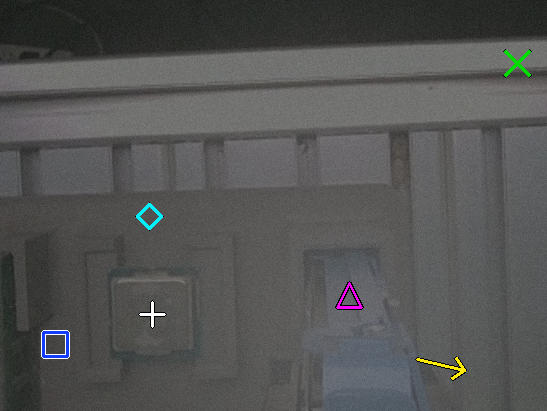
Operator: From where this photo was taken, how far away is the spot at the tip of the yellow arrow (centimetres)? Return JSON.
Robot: {"result_cm": 27.9}
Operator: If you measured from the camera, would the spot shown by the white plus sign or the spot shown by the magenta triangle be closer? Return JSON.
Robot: {"result": "spot shown by the magenta triangle"}
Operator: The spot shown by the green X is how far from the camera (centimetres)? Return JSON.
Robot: {"result_cm": 26.0}
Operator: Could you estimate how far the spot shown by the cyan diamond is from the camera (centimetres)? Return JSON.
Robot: {"result_cm": 27.0}
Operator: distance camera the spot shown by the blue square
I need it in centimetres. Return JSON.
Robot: {"result_cm": 28.0}
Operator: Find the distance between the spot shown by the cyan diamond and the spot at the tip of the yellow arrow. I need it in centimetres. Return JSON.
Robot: {"result_cm": 15.1}
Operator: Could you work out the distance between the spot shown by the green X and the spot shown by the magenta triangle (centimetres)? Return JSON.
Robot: {"result_cm": 14.0}
